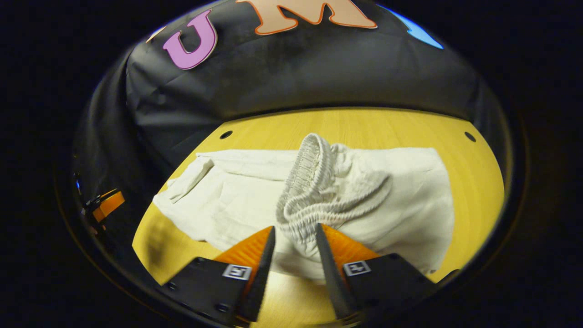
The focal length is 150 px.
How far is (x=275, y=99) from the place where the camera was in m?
0.479

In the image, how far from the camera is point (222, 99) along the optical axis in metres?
0.502

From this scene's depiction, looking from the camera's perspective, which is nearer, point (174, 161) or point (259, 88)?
point (259, 88)

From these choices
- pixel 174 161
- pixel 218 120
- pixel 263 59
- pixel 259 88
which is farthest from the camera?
pixel 174 161

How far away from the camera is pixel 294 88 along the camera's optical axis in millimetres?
423

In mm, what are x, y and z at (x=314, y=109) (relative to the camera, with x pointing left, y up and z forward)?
(-82, 243, 496)

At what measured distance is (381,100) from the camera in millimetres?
374

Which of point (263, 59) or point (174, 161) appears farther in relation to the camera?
point (174, 161)

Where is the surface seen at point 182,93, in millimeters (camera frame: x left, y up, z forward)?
(551, 423, 480)

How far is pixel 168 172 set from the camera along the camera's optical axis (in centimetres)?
98.8

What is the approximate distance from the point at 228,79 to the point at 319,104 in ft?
1.158

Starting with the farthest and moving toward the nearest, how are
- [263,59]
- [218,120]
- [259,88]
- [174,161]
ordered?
[174,161], [218,120], [259,88], [263,59]

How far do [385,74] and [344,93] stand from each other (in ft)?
0.531

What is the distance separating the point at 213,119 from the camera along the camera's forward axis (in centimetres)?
66.5

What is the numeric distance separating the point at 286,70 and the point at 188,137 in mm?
791

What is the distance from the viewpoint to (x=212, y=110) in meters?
0.575

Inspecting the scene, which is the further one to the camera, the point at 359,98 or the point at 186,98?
the point at 186,98

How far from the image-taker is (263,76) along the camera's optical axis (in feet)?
1.277

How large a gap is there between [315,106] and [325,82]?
0.115 m

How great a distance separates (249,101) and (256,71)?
15.5cm

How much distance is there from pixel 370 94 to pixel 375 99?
0.030 metres

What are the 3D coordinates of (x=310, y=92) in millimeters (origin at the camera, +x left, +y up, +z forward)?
(-60, 286, 426)

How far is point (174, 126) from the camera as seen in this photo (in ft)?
2.193
